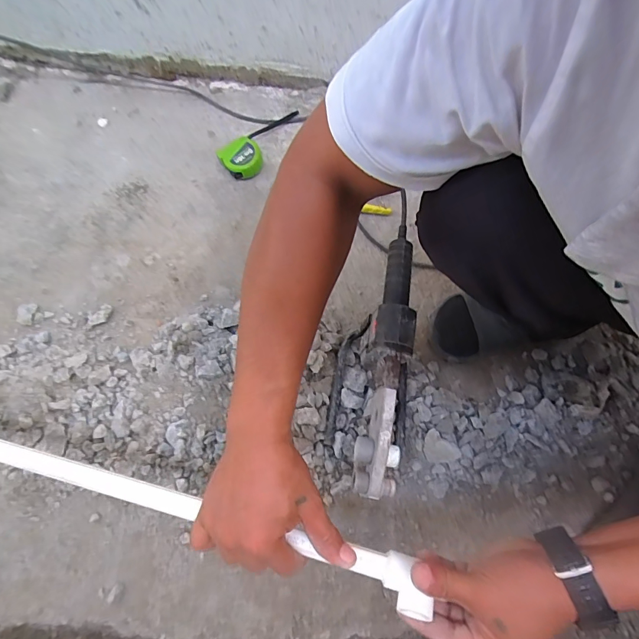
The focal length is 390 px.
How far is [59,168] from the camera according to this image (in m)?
0.691

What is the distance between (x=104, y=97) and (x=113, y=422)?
0.612 meters

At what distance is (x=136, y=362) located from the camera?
57.1 cm

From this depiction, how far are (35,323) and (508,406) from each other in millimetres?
718

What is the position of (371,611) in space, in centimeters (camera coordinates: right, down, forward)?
(6.7, 37.5, 50.1)

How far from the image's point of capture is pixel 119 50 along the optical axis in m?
0.724

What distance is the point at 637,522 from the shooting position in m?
0.313

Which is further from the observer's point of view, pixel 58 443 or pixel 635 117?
pixel 58 443

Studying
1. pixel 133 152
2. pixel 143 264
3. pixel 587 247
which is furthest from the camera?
pixel 133 152

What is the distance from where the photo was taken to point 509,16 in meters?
0.174

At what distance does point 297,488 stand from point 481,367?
0.389 meters

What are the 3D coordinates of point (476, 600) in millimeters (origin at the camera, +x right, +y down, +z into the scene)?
(122, 217, 301)

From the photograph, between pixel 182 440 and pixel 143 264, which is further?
pixel 143 264

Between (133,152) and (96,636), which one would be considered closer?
(96,636)

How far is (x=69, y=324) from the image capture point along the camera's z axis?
59.6cm

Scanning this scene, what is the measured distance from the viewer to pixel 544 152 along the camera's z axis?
0.197m

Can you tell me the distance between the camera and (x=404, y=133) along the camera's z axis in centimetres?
23.4

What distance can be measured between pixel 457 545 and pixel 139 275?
61.3 cm

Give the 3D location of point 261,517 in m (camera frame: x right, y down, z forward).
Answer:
(-0.046, 0.155, 0.306)

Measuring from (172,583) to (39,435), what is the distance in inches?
10.34

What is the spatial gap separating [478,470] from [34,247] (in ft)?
2.510

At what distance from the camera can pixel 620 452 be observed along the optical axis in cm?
53.2

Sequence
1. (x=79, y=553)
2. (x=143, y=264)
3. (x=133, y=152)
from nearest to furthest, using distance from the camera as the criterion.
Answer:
(x=79, y=553)
(x=143, y=264)
(x=133, y=152)
